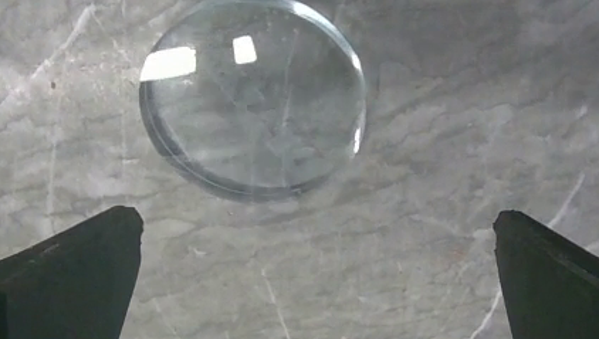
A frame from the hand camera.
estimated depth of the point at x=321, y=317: 0.226 meters
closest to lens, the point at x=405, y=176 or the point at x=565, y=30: The point at x=565, y=30
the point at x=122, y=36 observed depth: 0.173 meters
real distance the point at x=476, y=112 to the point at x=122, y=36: 0.102 meters
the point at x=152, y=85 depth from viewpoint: 0.180 meters
